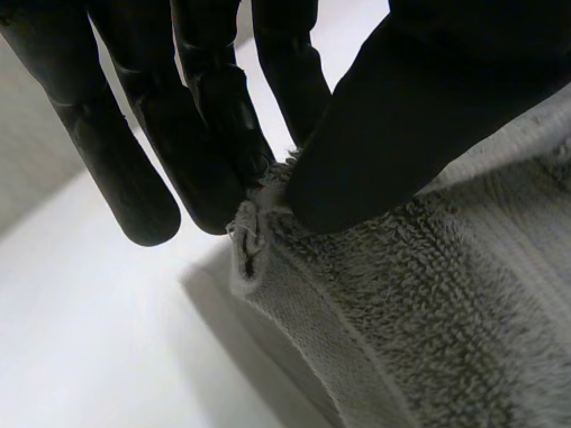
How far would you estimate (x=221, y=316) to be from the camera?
282 millimetres

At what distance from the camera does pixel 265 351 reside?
0.802 feet

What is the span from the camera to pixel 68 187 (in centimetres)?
61.7

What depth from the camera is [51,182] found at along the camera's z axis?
0.62 metres

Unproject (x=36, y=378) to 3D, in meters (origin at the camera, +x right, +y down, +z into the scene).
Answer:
(-0.196, 0.129, 0.330)

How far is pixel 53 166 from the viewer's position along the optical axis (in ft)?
2.01

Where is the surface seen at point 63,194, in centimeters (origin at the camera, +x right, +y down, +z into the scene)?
(-30.9, -2.7, 60.2)

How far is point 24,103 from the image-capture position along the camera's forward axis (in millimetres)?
571

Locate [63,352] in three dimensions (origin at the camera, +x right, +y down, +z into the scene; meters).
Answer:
(-0.177, 0.110, 0.337)

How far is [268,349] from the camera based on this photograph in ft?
0.80

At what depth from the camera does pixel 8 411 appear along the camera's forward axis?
1.039 ft

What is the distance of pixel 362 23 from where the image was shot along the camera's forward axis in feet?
1.80
